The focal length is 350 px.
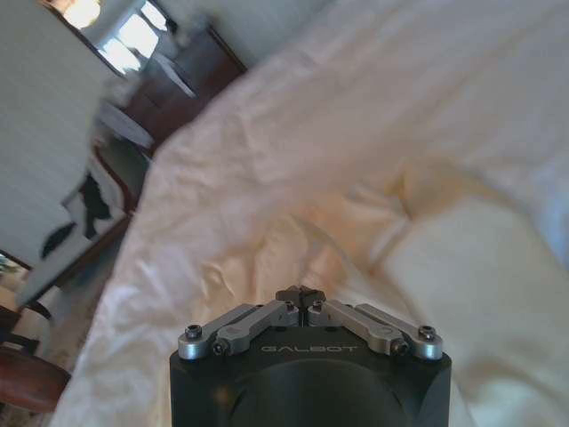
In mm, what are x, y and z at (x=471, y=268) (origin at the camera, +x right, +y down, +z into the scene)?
(138, 38, 251)

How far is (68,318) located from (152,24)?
8.831 ft

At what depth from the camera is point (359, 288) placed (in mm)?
252

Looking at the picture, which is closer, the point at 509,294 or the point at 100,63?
the point at 509,294

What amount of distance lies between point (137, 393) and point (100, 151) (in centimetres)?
269.6

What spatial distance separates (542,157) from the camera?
1.013ft

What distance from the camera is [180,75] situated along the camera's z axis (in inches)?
110.26

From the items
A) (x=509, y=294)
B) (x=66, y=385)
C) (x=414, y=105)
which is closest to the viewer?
(x=509, y=294)

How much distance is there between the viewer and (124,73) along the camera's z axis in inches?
113.73

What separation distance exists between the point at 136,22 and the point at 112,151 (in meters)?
1.129

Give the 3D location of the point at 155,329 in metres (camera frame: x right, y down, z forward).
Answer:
(-0.206, 0.186, 0.568)

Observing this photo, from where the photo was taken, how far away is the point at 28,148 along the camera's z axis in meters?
3.326

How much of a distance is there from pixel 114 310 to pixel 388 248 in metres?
0.663

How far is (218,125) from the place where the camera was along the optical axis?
48.65 inches

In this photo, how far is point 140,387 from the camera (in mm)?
485

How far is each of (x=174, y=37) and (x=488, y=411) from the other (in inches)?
124.82

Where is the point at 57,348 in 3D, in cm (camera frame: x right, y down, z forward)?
(-177.8, 105.3, 274.0)

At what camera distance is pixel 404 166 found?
1.402 feet

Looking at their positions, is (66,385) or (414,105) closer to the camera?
(414,105)

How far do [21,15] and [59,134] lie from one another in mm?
987

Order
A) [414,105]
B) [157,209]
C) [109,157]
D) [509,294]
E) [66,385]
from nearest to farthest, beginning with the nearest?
[509,294], [414,105], [66,385], [157,209], [109,157]

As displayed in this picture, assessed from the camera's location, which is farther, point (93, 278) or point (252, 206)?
point (93, 278)

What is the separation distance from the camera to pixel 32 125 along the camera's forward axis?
3.234 metres
